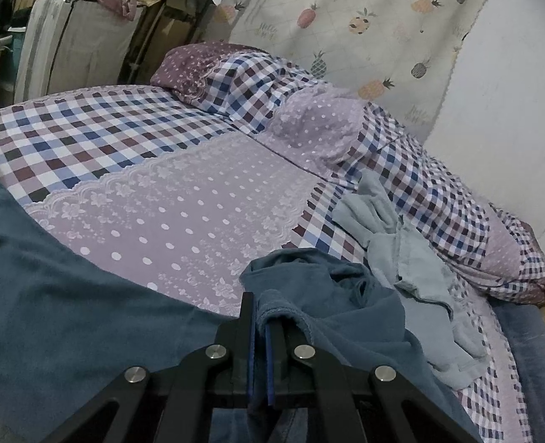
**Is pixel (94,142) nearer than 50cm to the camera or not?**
Yes

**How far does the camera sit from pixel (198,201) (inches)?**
Somewhere near 13.7in.

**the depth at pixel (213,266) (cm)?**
26.8cm.

